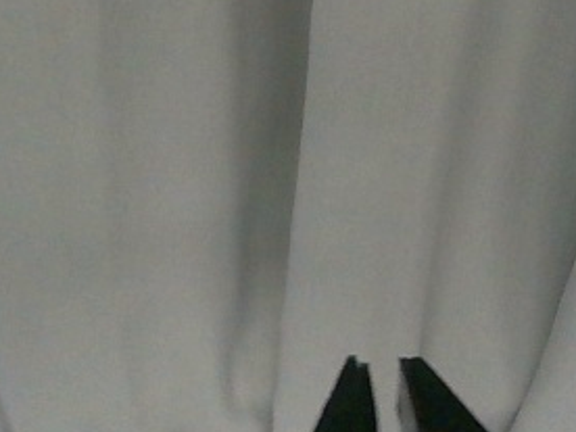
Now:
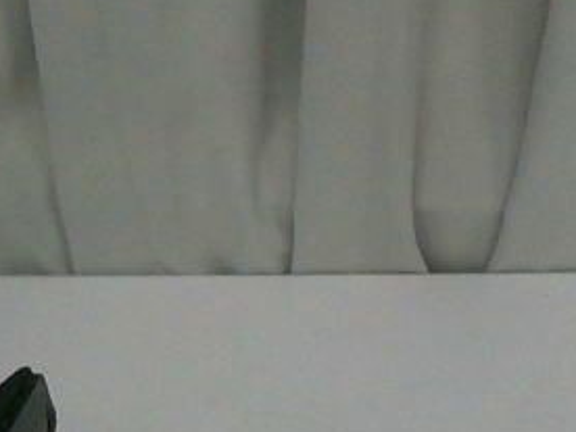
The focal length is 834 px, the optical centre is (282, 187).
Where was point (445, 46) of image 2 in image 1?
[463, 249]
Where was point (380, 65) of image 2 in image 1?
[384, 274]
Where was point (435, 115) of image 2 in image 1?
[445, 316]
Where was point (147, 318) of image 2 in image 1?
out of view
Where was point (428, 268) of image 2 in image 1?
out of view
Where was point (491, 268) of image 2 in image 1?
out of view
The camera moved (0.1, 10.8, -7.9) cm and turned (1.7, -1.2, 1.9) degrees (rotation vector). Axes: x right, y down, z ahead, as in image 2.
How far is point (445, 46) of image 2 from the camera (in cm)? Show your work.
In image 1: (463, 249)
Lens distortion: small
With the camera's turn undone = (463, 249) rotated by (-1.7, 1.2, -1.9) degrees = (484, 268)
Disparity in y = 268 − 46 = 222 px
Pixels from centre = 268 − 187 = 81 px
Depth = (focal length × move down − pixels from centre × move ahead) / disparity = (834 × 10.8 − 81 × (-7.9)) / 222 = (9007.2 − (-639.9)) / 222 = 9647.1 / 222 = 43.5 cm
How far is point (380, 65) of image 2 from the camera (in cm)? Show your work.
In image 1: (384, 274)
Lens distortion: small
With the camera's turn undone = (384, 274) rotated by (-1.7, 1.2, -1.9) degrees = (405, 296)
Disparity in y = 296 − 65 = 231 px
Pixels from centre = 296 − 187 = 109 px
Depth = (focal length × move down − pixels from centre × move ahead) / disparity = (834 × 10.8 − 109 × (-7.9)) / 231 = (9007.2 − (-861.1)) / 231 = 9868.3 / 231 = 42.7 cm
